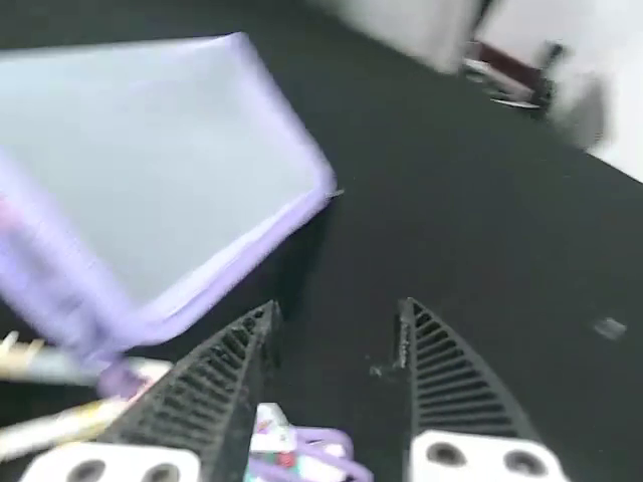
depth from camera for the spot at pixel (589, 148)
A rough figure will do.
The spot at pixel (589, 148) sits about 766 mm away.
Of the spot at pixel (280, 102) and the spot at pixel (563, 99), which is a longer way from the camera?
It would be the spot at pixel (563, 99).
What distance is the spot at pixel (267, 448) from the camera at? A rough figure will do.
Roughly 229 mm from the viewpoint.
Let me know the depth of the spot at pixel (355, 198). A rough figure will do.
The camera is 307 mm from the spot at pixel (355, 198).
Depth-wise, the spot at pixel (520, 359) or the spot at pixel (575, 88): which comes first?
Should be the spot at pixel (520, 359).
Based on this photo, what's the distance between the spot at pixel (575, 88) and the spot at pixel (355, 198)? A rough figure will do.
Close to 787 mm.
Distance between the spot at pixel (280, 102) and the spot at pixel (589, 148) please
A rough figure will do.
approx 654 mm
